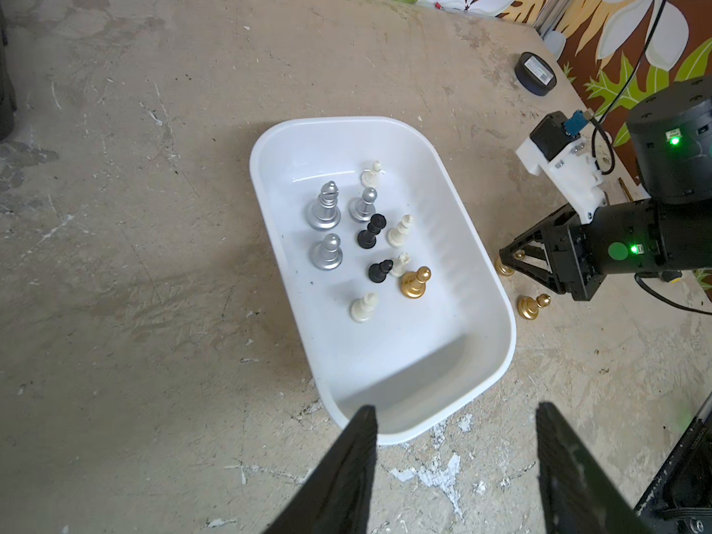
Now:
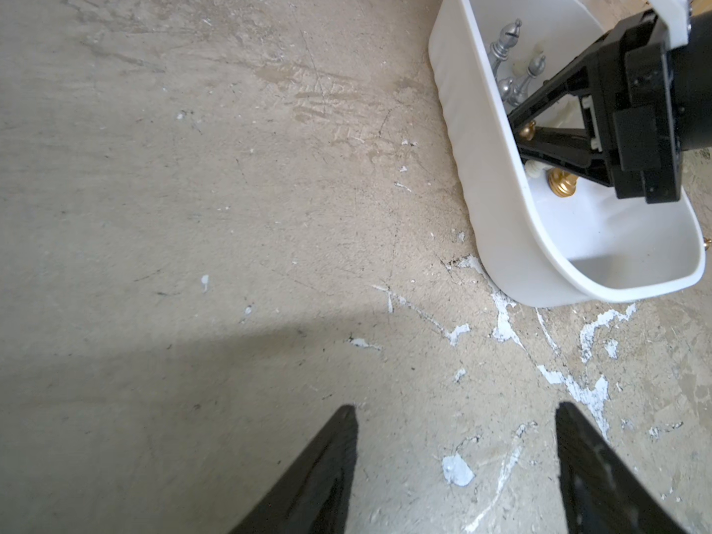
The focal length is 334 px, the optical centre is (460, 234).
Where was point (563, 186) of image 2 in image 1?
[414, 288]
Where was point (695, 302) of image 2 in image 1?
[556, 340]
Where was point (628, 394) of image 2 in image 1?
[481, 459]
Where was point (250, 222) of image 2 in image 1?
[101, 461]
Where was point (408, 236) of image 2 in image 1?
[257, 405]
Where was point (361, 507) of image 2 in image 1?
out of view
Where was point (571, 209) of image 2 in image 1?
[425, 306]
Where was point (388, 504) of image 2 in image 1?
out of view
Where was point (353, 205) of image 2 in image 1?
[201, 400]
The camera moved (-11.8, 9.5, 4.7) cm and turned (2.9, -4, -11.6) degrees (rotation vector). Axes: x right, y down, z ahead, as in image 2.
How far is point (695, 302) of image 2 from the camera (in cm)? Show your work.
In image 1: (556, 340)
Lens distortion: small
Corrected for the turn = (556, 340) rotated by (-2.9, 4, 11.6) degrees = (558, 382)
Parallax in x = 558 - 695 = -137 px
Pixels from centre = 558 - 460 = 98 px
Depth = (focal length · move right - pixels from centre · move ahead) / parallax = (334 · (-11.8) - 98 · 4.7) / (-137) = (-3941.2 - 460.6) / (-137) = -4401.8 / (-137) = 32.1 cm
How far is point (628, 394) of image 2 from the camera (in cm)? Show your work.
In image 1: (481, 459)
Lens distortion: small, but non-square pixels can throw off triangulation
Estimated depth ≈ 23.2 cm
